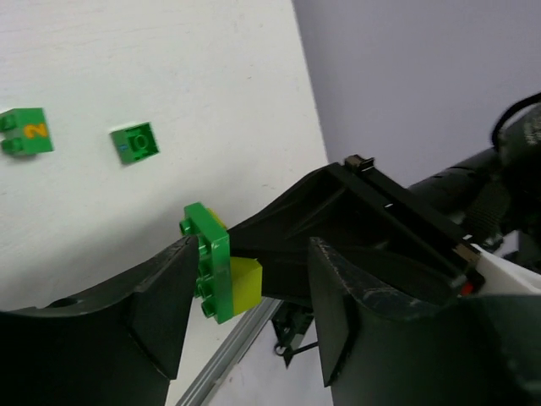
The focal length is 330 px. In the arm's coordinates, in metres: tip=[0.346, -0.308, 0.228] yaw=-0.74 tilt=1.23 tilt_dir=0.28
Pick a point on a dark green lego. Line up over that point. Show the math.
Dark green lego: at (23, 126)
Where the gripper would land: (227, 242)
Offset right in the image ≈ -0.029 m
Offset up in the image ≈ 0.076 m
Image right, in the arm's axes = (cos(yaw), sin(yaw)) = (cos(-0.74), sin(-0.74)) = (0.738, -0.674)
Image up, in the arm's axes = (-sin(yaw), cos(yaw)) = (0.674, 0.738)
Move = offset right × image right + offset up × image up = -0.029 × (0.738, -0.674) + 0.076 × (0.674, 0.738) = (0.030, 0.076) m
New position = tip + move = (0.346, -0.308) + (0.030, 0.076) = (0.376, -0.232) m
Length of the move = √(0.030² + 0.076²) = 0.082 m
Lined up to begin with (within 0.02 m)? 0.082 ≥ 0.02, so no
